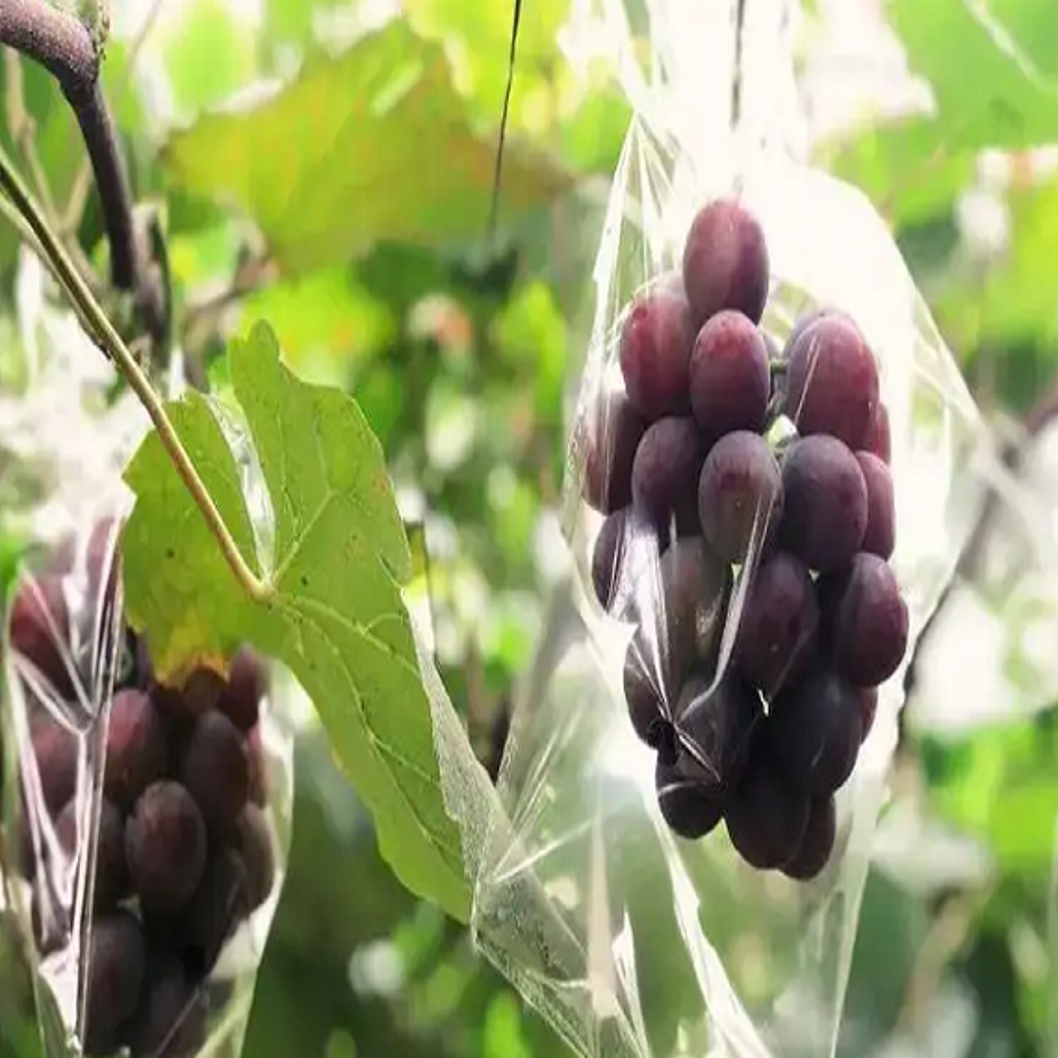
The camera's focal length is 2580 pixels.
<question>Are the camera and the grape leaf @ <307, 593> separated by more than 100 cm?</question>
<answer>no</answer>
<question>I'd like to know which is nearer the camera: the single grape @ <776, 624> or the spot at pixel <719, 8>.</question>
<answer>Going with the single grape @ <776, 624>.</answer>
<question>What's the depth of the second grape bunch in bag @ <745, 544> in this frame?</question>
<answer>I'd estimate 51.2 cm.</answer>
<question>Could you work out the distance between the grape leaf @ <307, 593> and the second grape bunch in bag @ <745, 544>?</question>
<answer>10.9 cm or so.</answer>
<question>How far into the scene is the spot at pixel <362, 620>, counting from the camera?</question>
<answer>Approximately 55.5 cm.</answer>
<question>dist the spot at pixel <719, 8> to the single grape @ <776, 624>?</question>
<answer>~16.2 cm</answer>
<question>Taking depth into account, what's the distance between the spot at pixel <936, 277> and the spot at pixel <888, 36>?</question>
<answer>I get 9.4 cm.</answer>
<question>What's the z-distance of the spot at pixel <936, 277> from the camera?</question>
<answer>Approximately 75.6 cm.</answer>
